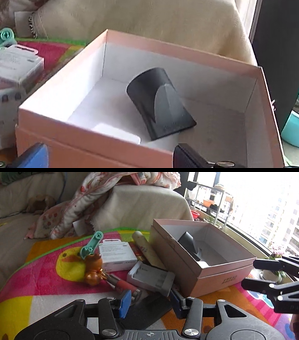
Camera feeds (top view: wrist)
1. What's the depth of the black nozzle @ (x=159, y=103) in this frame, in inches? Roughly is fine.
~12 inches
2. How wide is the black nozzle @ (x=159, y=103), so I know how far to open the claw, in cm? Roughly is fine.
~5 centimeters
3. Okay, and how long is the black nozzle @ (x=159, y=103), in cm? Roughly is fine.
~7 centimeters
